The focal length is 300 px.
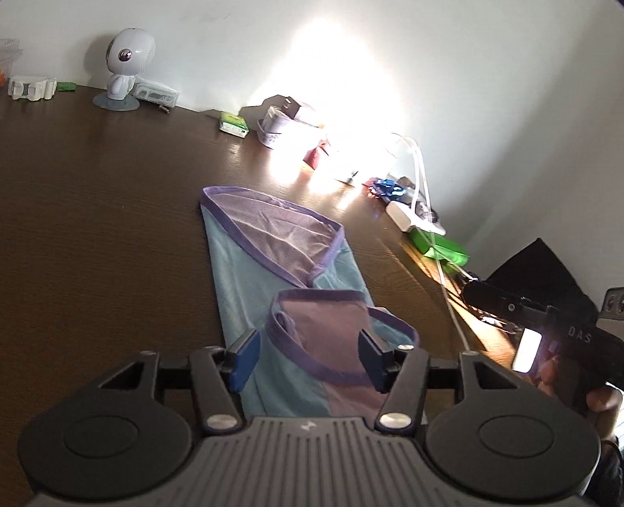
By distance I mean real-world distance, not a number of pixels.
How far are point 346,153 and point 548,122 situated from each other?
2.471ft

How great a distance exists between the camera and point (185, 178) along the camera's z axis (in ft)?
1.009

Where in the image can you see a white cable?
[450,307]

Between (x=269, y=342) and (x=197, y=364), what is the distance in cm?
12.8

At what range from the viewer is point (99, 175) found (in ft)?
0.776

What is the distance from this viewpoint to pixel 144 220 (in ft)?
0.762

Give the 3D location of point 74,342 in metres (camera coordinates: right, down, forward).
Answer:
(-0.143, 0.053, 0.131)

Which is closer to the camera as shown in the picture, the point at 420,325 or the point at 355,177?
the point at 420,325

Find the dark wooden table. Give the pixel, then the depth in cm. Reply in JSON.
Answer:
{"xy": [91, 231], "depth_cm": 19.0}

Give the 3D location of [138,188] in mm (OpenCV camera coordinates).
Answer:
(-172, -65, 255)

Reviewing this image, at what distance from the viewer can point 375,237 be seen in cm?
45.0

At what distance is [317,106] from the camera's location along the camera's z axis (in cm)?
54.0

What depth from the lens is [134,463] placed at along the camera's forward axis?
0.125 ft

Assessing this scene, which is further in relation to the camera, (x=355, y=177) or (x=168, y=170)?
(x=355, y=177)

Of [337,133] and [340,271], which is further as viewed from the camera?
[337,133]

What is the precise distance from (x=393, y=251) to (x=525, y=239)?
104.8 centimetres

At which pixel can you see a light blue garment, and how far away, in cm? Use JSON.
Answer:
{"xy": [246, 279], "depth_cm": 24.6}

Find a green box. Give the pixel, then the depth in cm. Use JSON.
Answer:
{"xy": [441, 247], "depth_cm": 52.4}

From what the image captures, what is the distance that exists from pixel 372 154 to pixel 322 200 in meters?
0.236

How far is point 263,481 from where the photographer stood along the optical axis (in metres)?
0.040

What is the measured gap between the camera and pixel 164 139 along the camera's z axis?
0.344m
